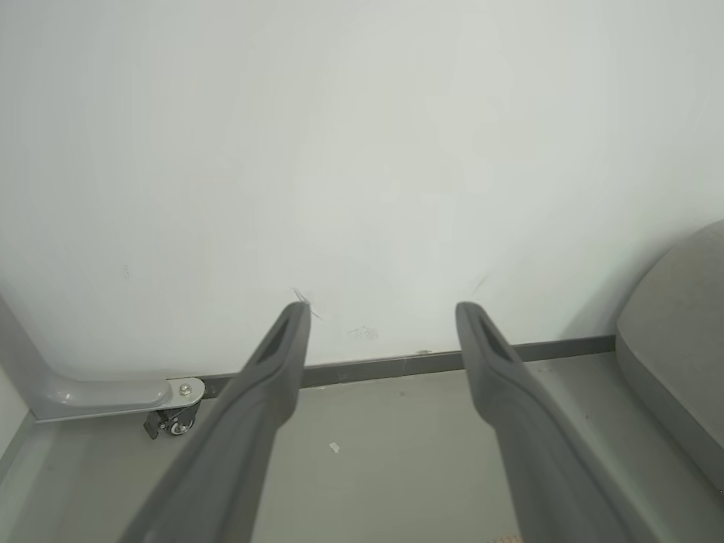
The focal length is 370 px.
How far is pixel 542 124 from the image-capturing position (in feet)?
1.343

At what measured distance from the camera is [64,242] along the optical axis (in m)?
0.414

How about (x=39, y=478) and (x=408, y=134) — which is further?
(x=39, y=478)

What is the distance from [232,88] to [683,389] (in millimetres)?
676

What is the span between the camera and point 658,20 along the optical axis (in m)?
0.351

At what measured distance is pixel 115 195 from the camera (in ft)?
1.291

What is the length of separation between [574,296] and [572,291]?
0.046 feet

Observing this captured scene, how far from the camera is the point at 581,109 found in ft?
1.324

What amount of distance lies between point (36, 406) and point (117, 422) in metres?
0.114

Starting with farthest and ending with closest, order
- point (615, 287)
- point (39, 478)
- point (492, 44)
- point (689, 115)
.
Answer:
point (615, 287) > point (39, 478) > point (689, 115) > point (492, 44)

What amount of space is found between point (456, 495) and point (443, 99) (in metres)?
0.493

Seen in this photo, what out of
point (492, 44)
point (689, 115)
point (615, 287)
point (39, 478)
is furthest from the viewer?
point (615, 287)

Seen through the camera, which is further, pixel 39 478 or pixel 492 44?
pixel 39 478

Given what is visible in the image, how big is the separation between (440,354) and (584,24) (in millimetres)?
496

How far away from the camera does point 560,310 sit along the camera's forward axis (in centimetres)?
61.4

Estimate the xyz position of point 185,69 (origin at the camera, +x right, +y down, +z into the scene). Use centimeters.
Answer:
(-15.9, -18.3, 33.6)

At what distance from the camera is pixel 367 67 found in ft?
1.160

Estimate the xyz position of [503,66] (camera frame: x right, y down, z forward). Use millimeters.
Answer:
(147, -213, 366)

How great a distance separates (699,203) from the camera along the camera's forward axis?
508mm

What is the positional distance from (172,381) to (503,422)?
55.5cm

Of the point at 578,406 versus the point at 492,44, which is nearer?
the point at 492,44

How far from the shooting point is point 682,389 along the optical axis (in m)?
0.478

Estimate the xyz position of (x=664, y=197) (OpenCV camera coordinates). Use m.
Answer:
(0.440, -0.107, 0.495)
